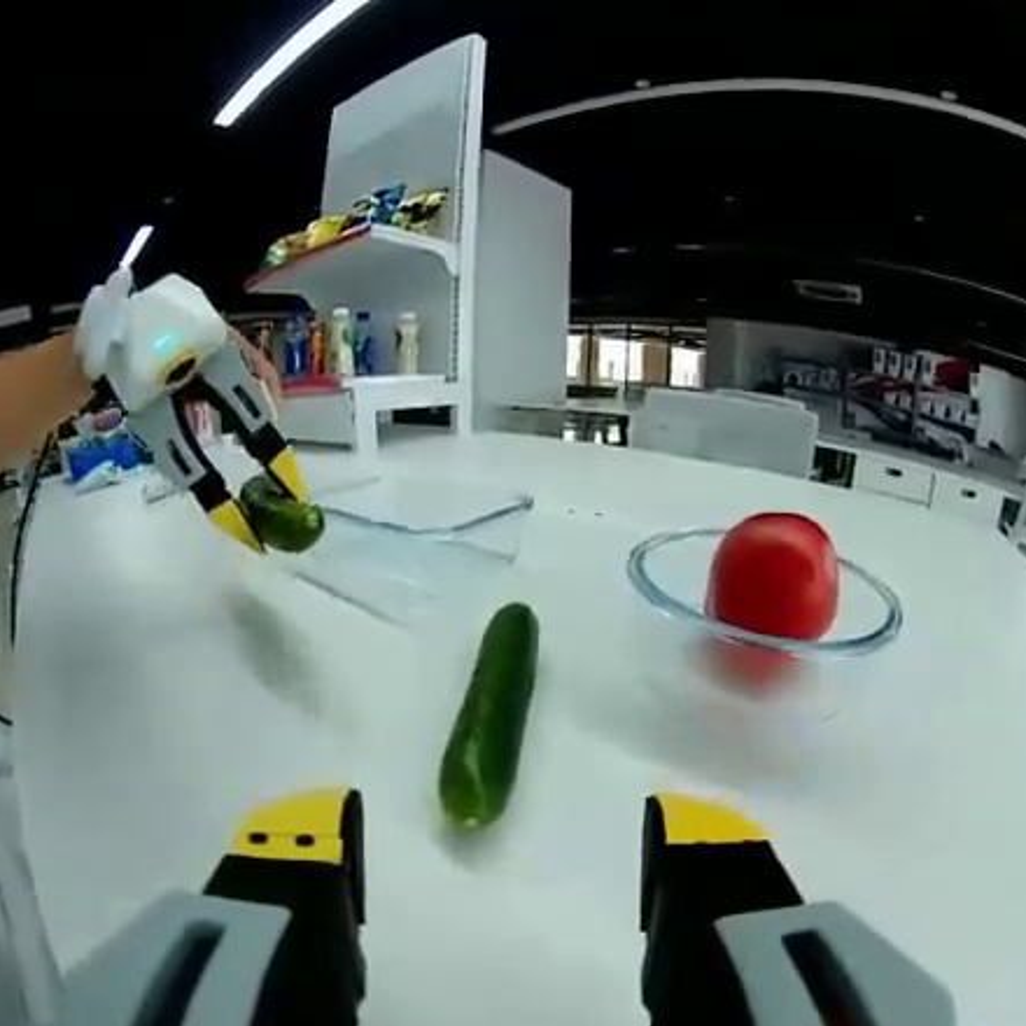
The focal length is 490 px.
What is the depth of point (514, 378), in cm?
305.9
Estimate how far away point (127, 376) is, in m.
0.191
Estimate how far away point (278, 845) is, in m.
0.075
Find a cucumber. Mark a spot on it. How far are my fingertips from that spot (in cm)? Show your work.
Where the fingertips would meet: at (552, 760), depth ~ 12.8 cm
Cucumber: at (479, 763), depth ~ 17.7 cm
Forward = object depth - fingertip depth = 17.7 - 12.8 = 4.9 cm
Right of the fingertips ~ -2.4 cm
Down from the fingertips ~ 2.3 cm
Straight-line distance = sqrt(forward**2 + right**2 + down**2) = sqrt(4.9**2 + (-2.4)**2 + 2.3**2) = 5.9 cm
